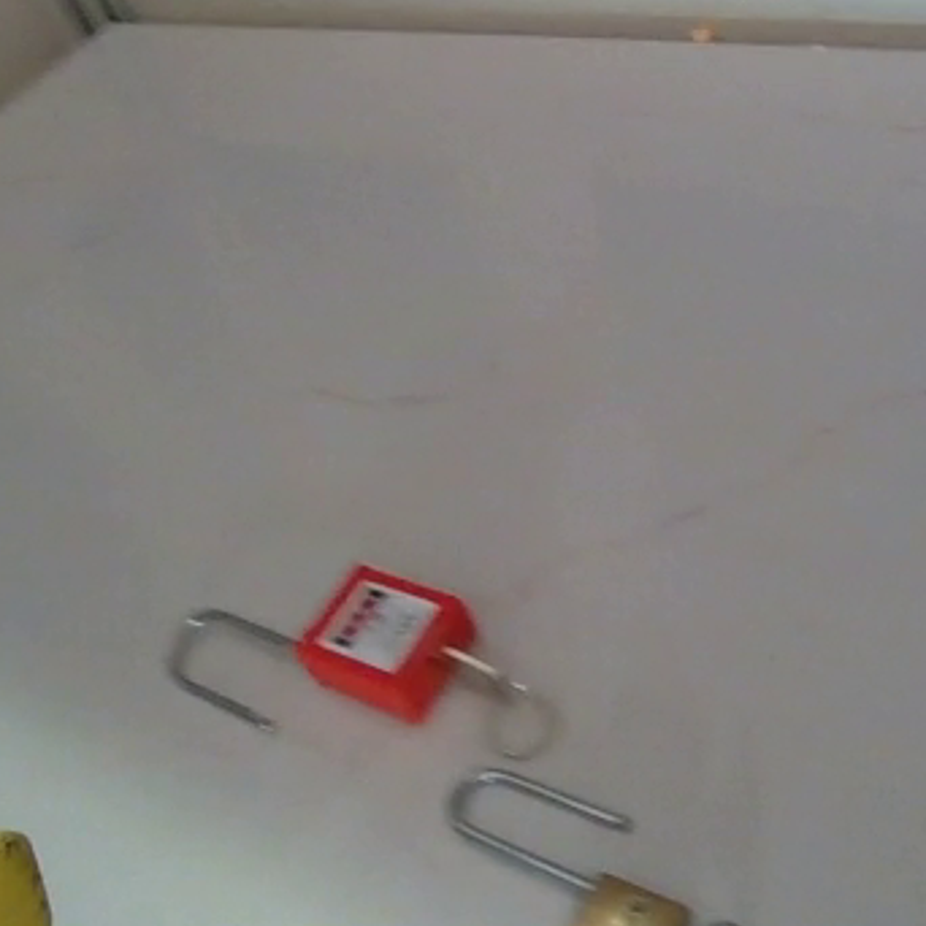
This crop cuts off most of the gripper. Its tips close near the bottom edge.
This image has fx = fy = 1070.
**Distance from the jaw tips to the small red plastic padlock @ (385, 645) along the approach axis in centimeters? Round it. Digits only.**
21

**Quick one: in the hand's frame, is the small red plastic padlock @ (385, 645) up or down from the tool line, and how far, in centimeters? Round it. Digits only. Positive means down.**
+11

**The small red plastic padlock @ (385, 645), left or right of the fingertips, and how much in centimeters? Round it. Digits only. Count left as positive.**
+6

